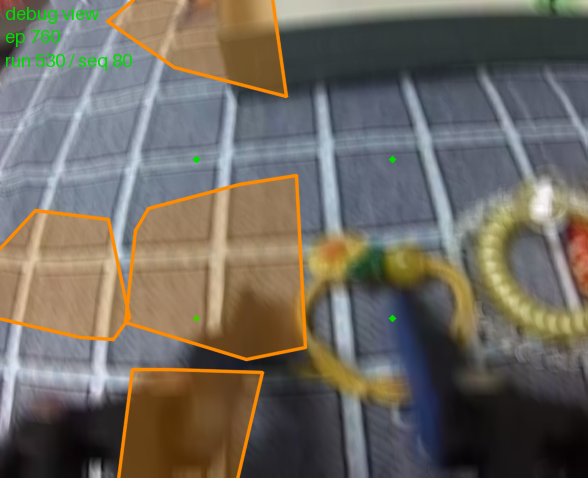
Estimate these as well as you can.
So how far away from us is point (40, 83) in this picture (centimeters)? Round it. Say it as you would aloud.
Twenty-one centimetres.
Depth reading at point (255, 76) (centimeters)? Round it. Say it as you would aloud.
Seventeen centimetres.
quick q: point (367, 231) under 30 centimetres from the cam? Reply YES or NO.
YES.
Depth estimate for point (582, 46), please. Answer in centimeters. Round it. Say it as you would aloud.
Seventeen centimetres.
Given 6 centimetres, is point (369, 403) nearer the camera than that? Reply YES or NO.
NO.
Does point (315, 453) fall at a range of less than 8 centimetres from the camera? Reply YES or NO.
NO.
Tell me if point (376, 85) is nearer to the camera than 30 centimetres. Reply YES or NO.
YES.
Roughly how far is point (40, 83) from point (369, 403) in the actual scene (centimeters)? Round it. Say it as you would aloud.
Twenty-three centimetres.
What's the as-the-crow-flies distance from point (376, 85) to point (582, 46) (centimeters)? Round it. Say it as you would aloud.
Twelve centimetres.
